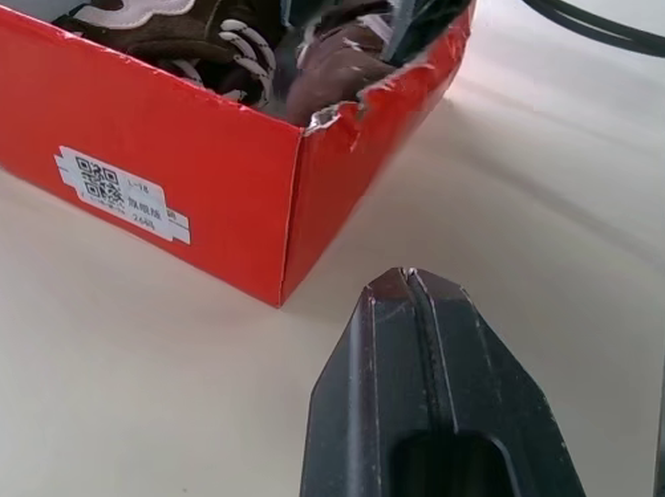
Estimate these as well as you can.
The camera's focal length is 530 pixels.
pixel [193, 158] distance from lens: 17cm.
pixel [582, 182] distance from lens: 27cm.
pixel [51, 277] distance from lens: 19cm.
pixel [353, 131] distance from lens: 17cm.
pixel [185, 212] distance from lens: 19cm.
